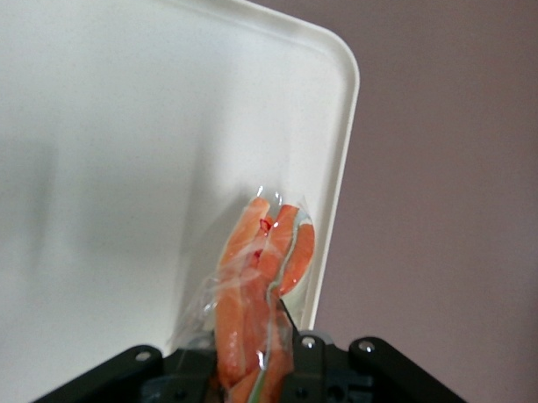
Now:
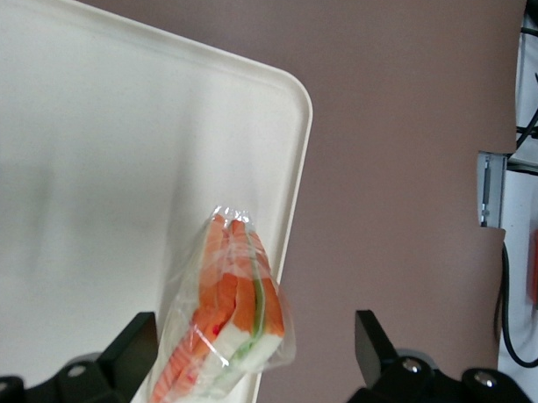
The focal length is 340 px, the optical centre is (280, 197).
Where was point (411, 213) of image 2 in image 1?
[469, 199]
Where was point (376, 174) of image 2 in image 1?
[429, 153]
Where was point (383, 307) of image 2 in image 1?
[438, 308]
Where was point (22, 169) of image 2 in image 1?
[20, 144]
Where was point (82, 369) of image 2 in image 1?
on the gripper
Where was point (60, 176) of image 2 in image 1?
[66, 154]
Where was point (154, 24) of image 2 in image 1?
out of view
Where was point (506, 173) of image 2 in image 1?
out of view
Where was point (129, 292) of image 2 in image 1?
[147, 291]
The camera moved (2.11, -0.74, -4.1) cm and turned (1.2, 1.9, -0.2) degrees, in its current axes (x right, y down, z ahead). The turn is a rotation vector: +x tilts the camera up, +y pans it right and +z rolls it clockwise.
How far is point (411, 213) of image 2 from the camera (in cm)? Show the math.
In image 1: (469, 199)
Lens distortion: small
With the camera's turn undone = (469, 199) rotated by (-1.2, -1.9, 0.2) degrees = (455, 207)
Disparity in x = 455 - 411 = 44 px
Pixels from centre = 455 - 280 = 175 px
Depth = (focal length * move right - pixels from centre * move ahead) / disparity = (340 * 2.11 - 175 * (-4.1)) / 44 = (717.4 - (-717.5)) / 44 = 1434.9 / 44 = 32.6 cm
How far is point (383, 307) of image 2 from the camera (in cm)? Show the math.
In image 1: (438, 308)
Lens distortion: small
With the camera's turn undone = (438, 308) rotated by (-1.2, -1.9, 0.2) degrees = (425, 315)
Disparity in x = 425 - 383 = 42 px
Pixels from centre = 425 - 280 = 145 px
Depth = (focal length * move right - pixels from centre * move ahead) / disparity = (340 * 2.11 - 145 * (-4.1)) / 42 = (717.4 - (-594.5)) / 42 = 1311.9 / 42 = 31.2 cm
